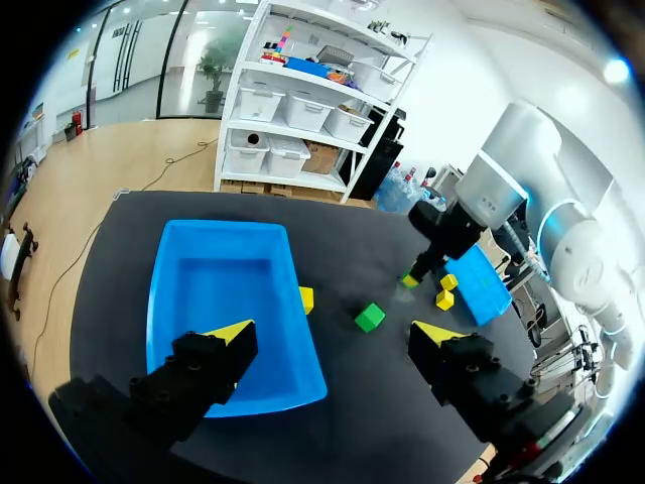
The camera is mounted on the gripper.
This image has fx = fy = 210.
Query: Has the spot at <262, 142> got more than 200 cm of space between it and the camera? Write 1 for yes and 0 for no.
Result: 0
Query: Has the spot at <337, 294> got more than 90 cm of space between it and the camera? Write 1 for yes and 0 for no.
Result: 0
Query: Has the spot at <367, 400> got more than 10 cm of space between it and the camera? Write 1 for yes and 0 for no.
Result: 1
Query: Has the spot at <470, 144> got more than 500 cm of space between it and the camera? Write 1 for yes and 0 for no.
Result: 0
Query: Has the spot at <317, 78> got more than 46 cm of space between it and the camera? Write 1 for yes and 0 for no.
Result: 1
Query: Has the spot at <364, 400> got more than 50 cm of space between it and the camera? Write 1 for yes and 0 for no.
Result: 0
